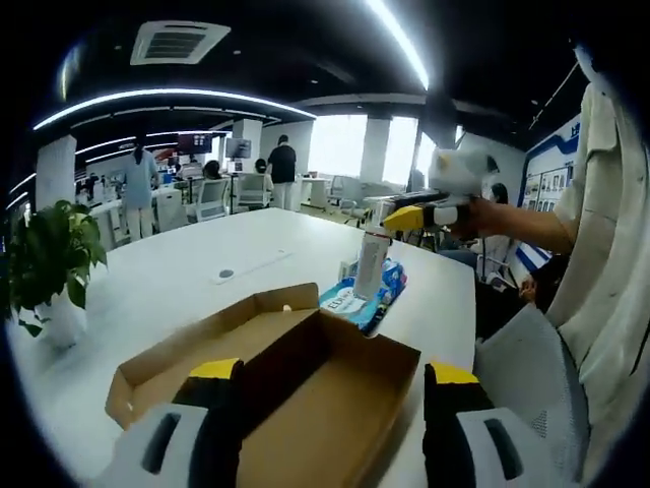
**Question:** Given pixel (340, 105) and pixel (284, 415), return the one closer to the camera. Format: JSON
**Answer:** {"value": "pixel (284, 415)"}

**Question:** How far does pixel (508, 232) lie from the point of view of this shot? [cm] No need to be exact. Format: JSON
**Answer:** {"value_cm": 25}

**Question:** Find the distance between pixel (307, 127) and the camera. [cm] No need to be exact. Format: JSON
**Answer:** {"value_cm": 477}

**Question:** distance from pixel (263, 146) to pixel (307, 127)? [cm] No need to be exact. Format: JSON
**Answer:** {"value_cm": 158}

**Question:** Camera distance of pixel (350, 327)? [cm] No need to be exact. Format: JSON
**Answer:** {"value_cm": 28}

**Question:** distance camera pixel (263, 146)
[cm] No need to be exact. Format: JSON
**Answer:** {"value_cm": 547}

